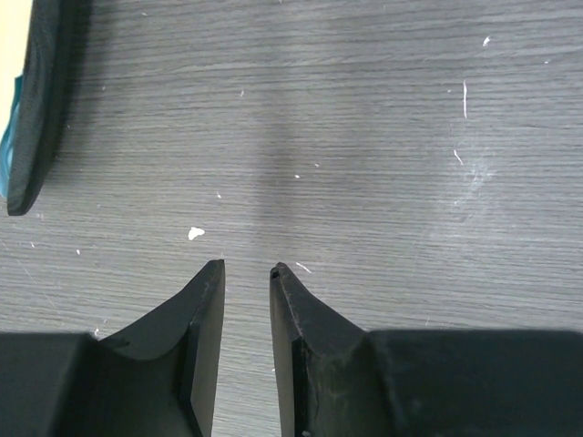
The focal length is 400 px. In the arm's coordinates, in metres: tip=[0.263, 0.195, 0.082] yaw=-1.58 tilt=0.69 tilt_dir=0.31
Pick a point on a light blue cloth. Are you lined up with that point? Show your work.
Light blue cloth: pixel (5, 145)
Where the gripper would land if lowered vertically: (278, 228)
Offset right in the picture ≈ -0.125 m
Offset up in the picture ≈ 0.046 m
Picture right, in the arm's axes = (cos(yaw), sin(yaw)) = (cos(-1.58), sin(-1.58)) = (-0.009, -1.000)
Picture up, in the arm's axes = (-sin(yaw), cos(yaw)) = (1.000, -0.009)
Move = offset right × picture right + offset up × picture up = -0.125 × (-0.009, -1.000) + 0.046 × (1.000, -0.009) = (0.047, 0.125) m
Target = tip + move = (0.263, 0.195) + (0.047, 0.125) = (0.310, 0.320) m
Length of the move = √(0.047² + 0.125²) = 0.134 m
Lined up (within 0.02 m)? 0.134 ≥ 0.02, so no
